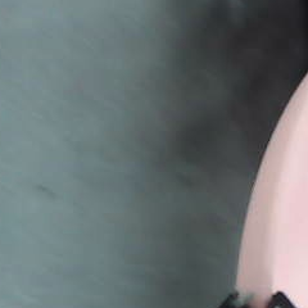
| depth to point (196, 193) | 0.315 m |
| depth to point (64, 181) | 0.326 m |
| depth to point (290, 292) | 0.163 m |
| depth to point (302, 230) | 0.168 m |
